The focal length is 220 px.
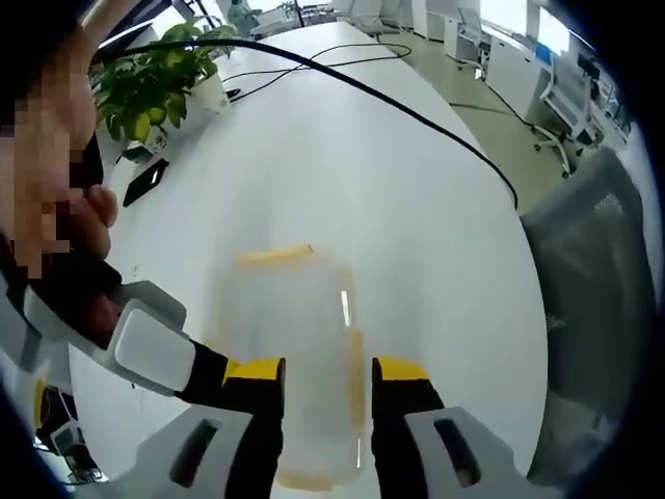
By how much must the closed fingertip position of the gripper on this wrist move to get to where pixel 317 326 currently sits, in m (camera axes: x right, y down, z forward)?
(-0.008, 0.016, 0.079)

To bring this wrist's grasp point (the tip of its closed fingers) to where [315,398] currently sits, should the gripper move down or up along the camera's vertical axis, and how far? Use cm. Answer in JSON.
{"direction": "down", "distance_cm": 8.3}

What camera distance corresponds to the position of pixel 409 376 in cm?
7.9

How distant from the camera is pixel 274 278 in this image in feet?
0.750

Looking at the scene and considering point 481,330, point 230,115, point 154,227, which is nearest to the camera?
point 481,330

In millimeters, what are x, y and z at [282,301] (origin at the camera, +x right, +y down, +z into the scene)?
(-47, 45, 218)

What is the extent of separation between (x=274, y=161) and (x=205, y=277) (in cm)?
18.8

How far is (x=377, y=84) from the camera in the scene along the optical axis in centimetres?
33.8

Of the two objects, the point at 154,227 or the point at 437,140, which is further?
the point at 154,227

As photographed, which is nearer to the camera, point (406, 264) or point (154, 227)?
point (406, 264)

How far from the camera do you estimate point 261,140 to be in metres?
0.322

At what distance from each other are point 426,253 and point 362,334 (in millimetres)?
103

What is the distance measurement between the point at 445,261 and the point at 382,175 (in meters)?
0.127

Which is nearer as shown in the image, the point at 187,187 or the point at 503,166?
the point at 187,187

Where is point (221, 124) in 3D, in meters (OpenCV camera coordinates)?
(-0.241, -0.300, 0.387)

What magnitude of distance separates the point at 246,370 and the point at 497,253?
9.96 inches

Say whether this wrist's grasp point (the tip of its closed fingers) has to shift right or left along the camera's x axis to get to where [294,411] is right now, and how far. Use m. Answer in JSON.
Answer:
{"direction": "left", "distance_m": 0.031}

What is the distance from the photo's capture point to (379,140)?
0.273 m

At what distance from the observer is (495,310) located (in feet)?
0.564

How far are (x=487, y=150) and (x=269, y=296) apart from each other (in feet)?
6.138

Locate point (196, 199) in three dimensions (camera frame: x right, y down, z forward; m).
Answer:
(-0.215, -0.095, 0.304)

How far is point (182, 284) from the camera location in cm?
25.0

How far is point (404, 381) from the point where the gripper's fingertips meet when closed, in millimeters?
59

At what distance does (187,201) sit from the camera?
0.308 m

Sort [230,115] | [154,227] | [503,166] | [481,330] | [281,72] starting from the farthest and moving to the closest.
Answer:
[503,166], [281,72], [230,115], [154,227], [481,330]

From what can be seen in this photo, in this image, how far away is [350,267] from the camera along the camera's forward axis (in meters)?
0.218

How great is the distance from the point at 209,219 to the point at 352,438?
322mm
